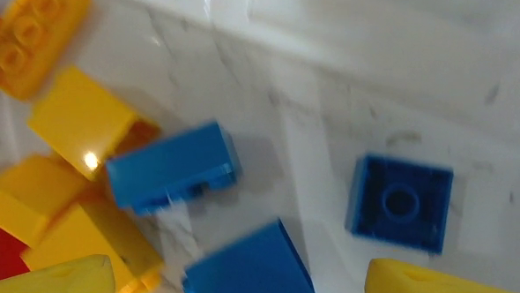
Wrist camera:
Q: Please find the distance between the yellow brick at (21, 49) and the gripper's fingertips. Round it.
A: Approx. 6in.
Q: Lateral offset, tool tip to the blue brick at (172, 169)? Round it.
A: 1in to the left.
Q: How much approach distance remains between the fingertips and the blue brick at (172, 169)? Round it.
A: Approx. 2in.
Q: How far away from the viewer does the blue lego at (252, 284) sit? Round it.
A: Approx. 5in.
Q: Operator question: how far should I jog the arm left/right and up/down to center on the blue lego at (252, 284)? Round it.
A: 0in to the right, 1in down.
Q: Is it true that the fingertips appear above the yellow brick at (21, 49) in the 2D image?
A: No.
